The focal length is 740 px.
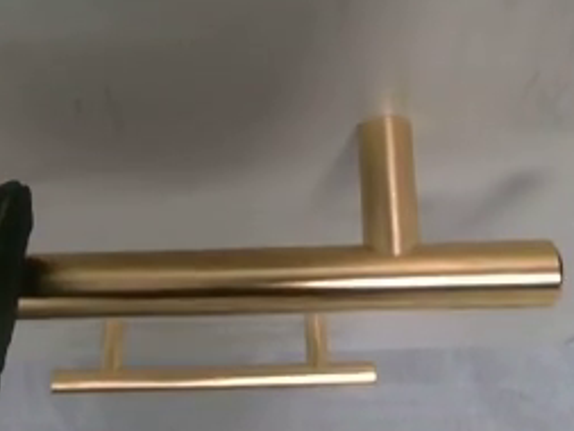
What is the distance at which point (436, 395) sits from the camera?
20.01 inches

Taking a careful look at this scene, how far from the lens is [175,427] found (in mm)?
500

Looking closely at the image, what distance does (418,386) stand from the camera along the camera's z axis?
509 millimetres

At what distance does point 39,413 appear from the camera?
0.500 metres

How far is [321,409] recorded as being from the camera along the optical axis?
1.655 feet

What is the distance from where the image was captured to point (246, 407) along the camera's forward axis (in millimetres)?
504
